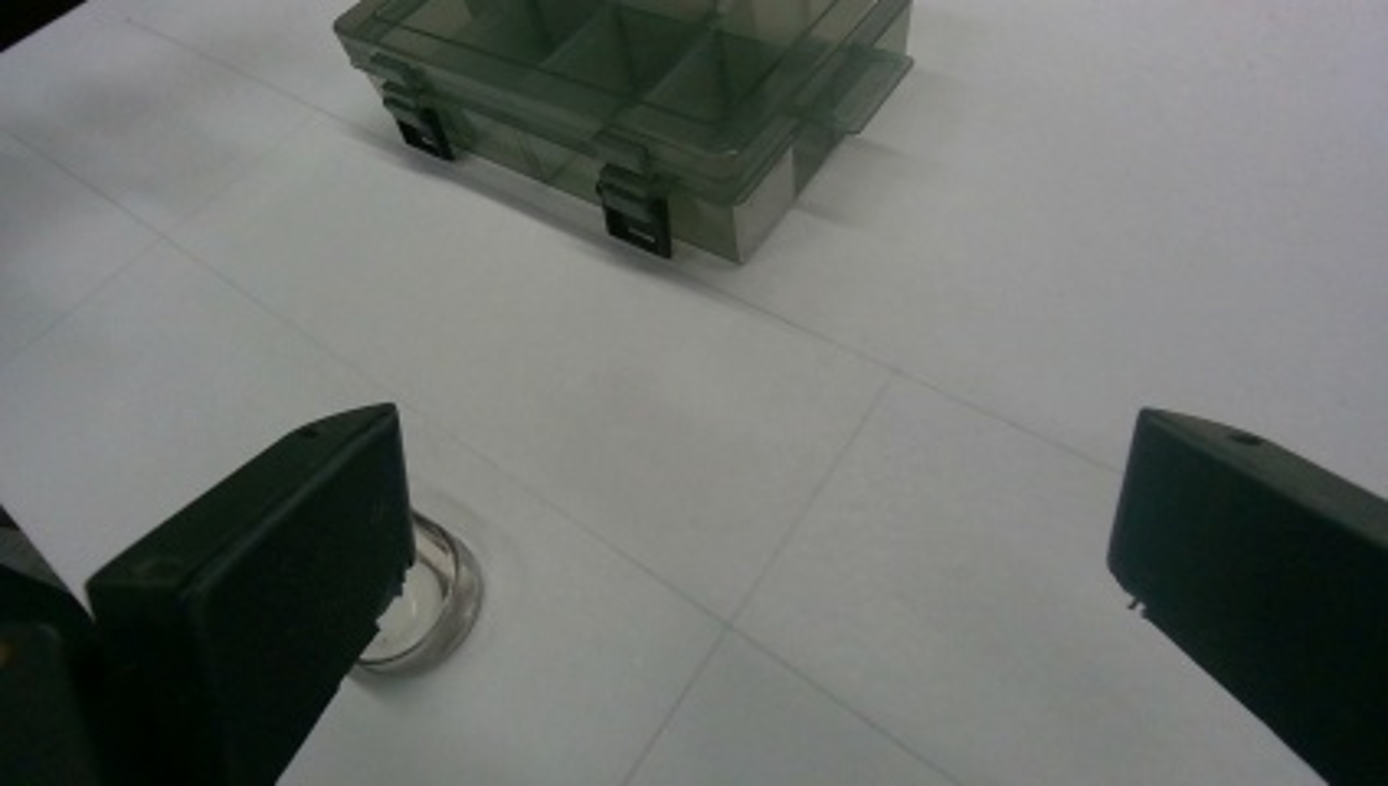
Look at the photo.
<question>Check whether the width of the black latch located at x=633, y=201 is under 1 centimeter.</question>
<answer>no</answer>
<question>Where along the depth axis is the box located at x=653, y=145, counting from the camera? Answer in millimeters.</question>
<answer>Around 221 millimeters.</answer>
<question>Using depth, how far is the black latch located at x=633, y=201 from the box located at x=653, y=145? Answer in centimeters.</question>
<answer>Estimated: 2.2 centimeters.</answer>
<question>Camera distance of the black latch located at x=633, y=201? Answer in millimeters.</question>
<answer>Roughly 236 millimeters.</answer>
